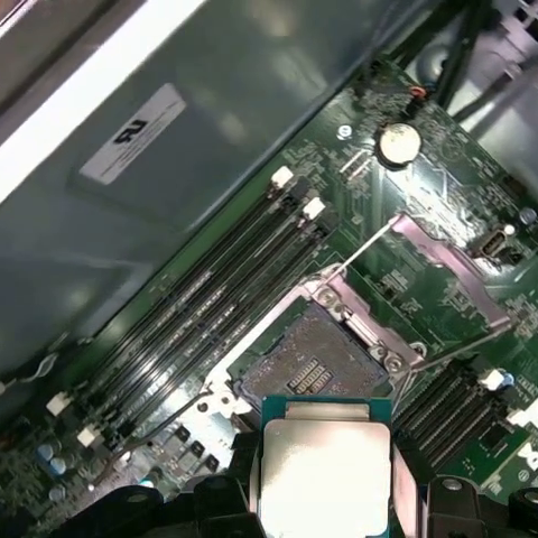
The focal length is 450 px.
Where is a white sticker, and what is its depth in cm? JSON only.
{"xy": [165, 105], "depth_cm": 11.0}
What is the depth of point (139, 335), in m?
0.218
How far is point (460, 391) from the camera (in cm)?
21.5
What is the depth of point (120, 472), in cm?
21.9
